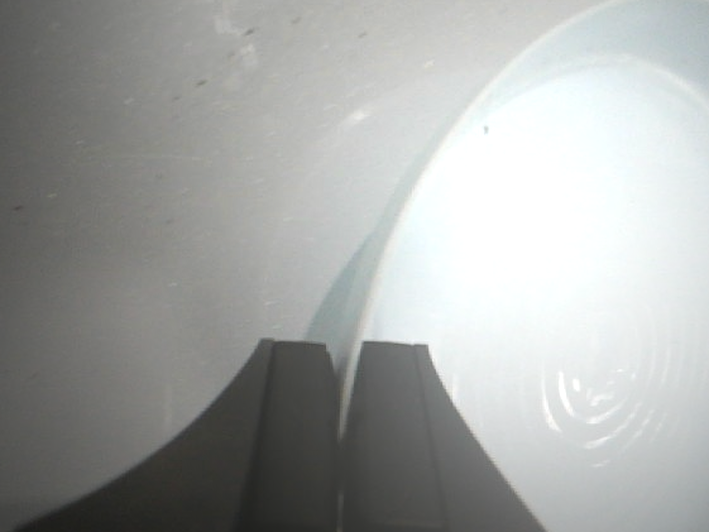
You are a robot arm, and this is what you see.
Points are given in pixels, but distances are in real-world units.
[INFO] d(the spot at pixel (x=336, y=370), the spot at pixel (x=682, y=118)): 12 cm
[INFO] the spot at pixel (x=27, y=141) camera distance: 15 cm
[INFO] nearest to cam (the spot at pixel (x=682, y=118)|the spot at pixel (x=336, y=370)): the spot at pixel (x=336, y=370)
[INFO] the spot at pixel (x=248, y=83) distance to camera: 17 cm
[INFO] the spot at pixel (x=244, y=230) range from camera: 17 cm
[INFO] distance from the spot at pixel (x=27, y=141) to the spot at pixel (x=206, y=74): 5 cm
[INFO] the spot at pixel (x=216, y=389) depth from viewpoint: 17 cm
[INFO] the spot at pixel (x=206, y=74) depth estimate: 16 cm
